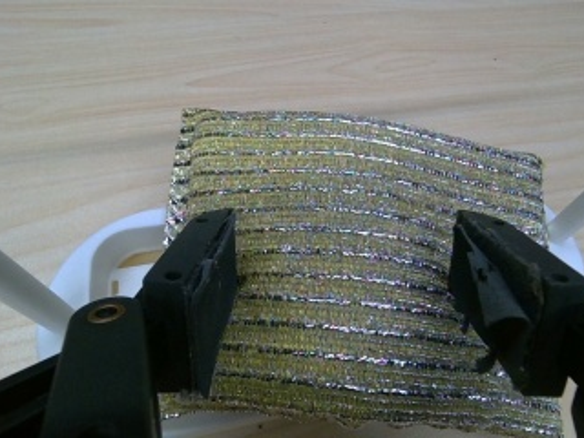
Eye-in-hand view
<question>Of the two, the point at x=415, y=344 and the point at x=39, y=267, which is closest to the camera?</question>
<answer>The point at x=415, y=344</answer>
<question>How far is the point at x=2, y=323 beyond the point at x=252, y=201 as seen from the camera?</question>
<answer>3.2 centimeters</answer>
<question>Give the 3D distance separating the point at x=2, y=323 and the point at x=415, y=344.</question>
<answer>13.2 centimeters</answer>
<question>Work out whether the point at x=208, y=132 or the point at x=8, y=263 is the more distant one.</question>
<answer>The point at x=208, y=132</answer>
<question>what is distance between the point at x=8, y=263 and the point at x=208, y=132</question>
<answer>5.7 centimeters</answer>
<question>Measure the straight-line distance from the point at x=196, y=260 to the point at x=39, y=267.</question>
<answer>10.4 centimeters</answer>
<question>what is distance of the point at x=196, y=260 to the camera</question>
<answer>7.3 centimeters</answer>
